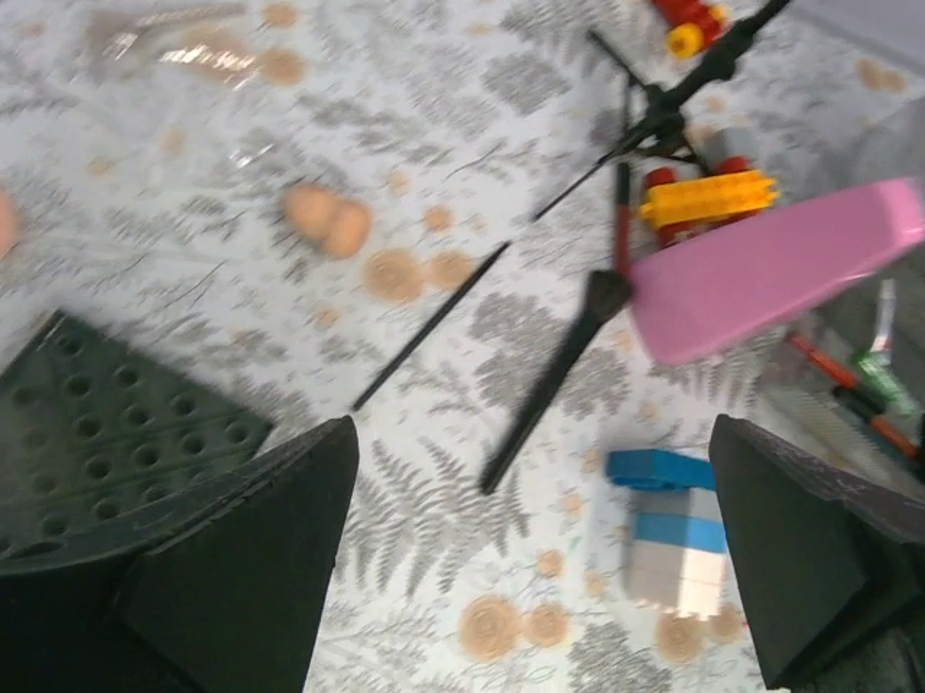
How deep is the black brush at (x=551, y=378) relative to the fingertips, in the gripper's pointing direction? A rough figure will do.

19 cm

